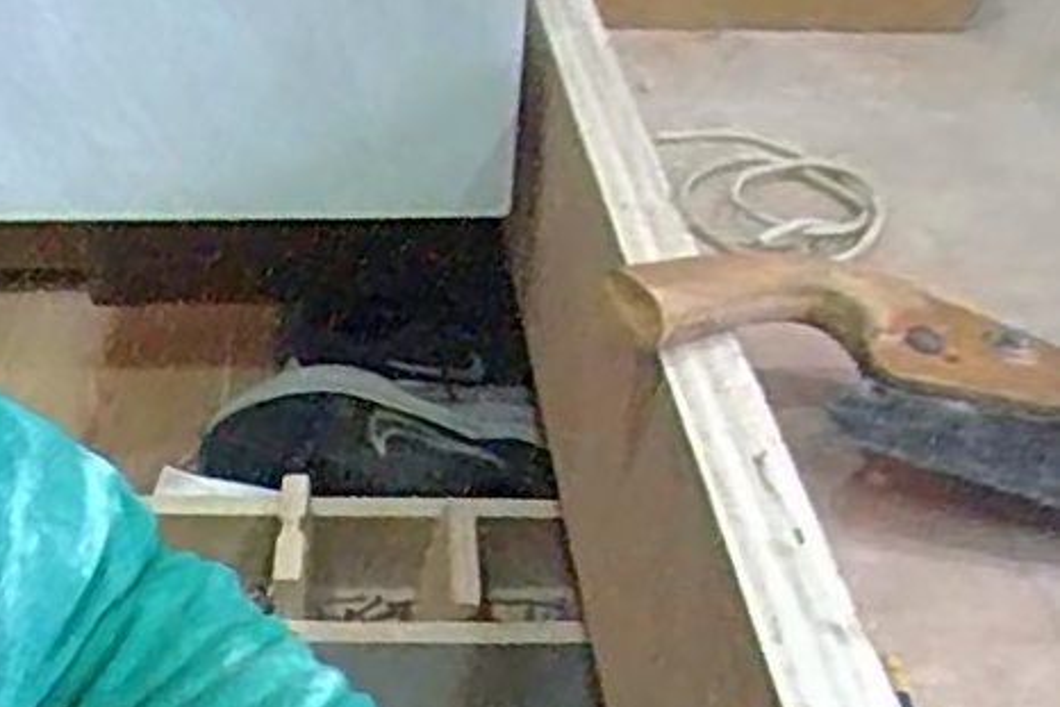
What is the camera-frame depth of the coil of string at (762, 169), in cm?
72.6
